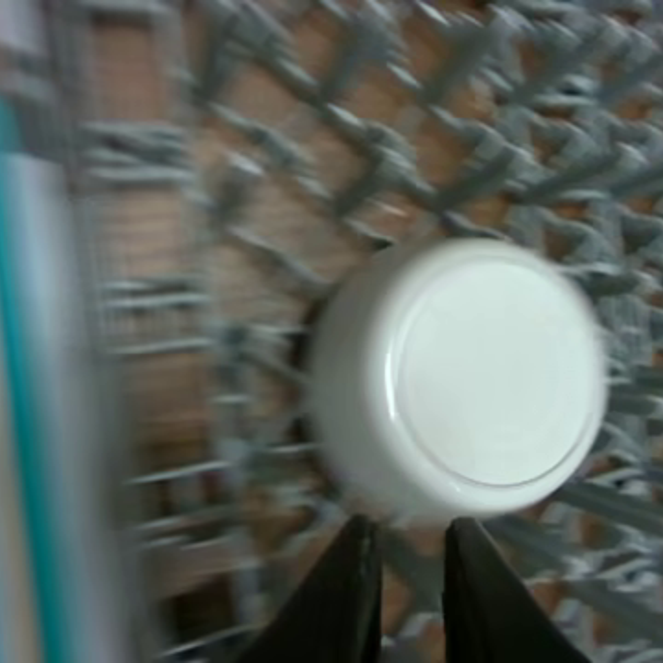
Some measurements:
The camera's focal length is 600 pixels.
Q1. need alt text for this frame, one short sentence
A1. A white rounded object rests on a grey woven lattice in front of a dark gripper.

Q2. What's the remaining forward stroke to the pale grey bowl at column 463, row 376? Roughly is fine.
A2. Still 11 centimeters.

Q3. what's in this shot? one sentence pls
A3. A smooth white round object, like an upturned cup or small bowl, sits on a grey woven lattice with a brown surface showing through, and dark gripper fingers are at the bottom edge.

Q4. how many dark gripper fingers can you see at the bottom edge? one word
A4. Two

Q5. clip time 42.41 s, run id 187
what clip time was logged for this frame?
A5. 42.41 s

